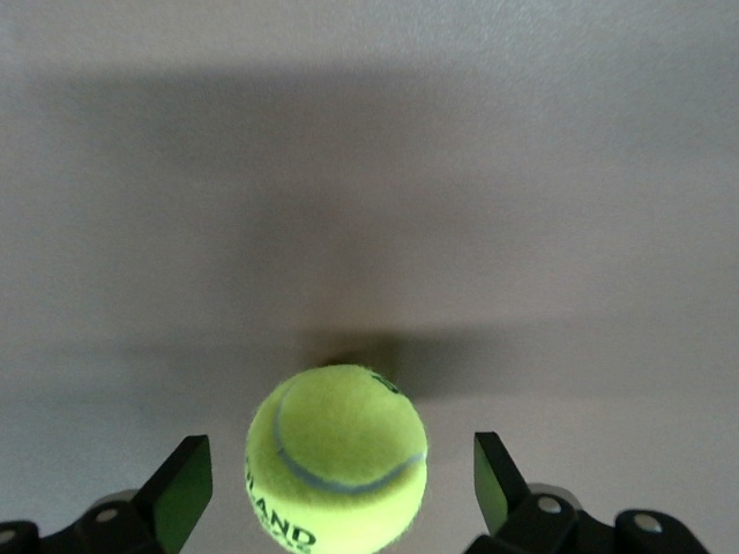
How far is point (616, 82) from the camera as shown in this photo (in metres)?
0.14

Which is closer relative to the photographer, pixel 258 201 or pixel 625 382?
pixel 258 201

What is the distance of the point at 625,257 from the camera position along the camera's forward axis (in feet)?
0.54

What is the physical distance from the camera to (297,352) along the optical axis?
0.18m

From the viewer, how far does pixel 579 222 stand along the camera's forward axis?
158 millimetres

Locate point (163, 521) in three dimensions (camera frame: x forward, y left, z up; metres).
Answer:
(0.115, 0.054, -0.063)

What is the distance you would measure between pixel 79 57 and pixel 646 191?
190mm

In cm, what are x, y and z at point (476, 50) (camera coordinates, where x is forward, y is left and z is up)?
(13.5, -3.2, 7.0)

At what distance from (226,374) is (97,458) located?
0.284ft

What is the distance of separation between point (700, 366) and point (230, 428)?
205mm

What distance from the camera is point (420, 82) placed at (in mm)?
139

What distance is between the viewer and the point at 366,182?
153 millimetres

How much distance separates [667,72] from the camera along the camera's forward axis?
0.14 metres

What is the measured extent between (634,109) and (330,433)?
0.14 meters

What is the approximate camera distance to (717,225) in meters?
0.16

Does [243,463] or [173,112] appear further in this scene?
[243,463]

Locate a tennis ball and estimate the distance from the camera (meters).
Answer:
(337,463), 0.141 meters
